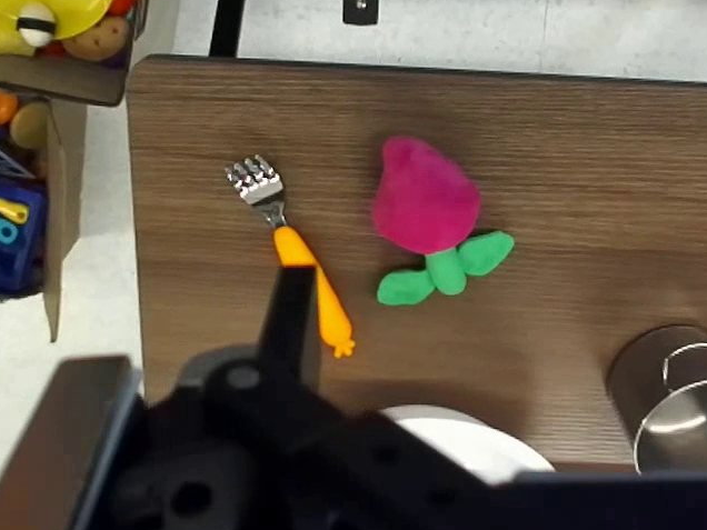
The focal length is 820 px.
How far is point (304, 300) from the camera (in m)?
0.138
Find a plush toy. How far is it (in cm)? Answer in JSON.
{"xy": [428, 195], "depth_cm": 46.0}
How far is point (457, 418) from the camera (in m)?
0.520
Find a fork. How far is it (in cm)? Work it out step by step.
Location: (255, 178)
Opposite edges: (243, 160), (354, 346)
Span in the image = sqrt((354 - 243)**2 + (346 - 160)**2) = 217 px
Real span ~ 14.4 cm
Distance = focal length * real span / span in the image = 820 * 14.4 / 217 = 54.4 cm
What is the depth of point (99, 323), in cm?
138.5
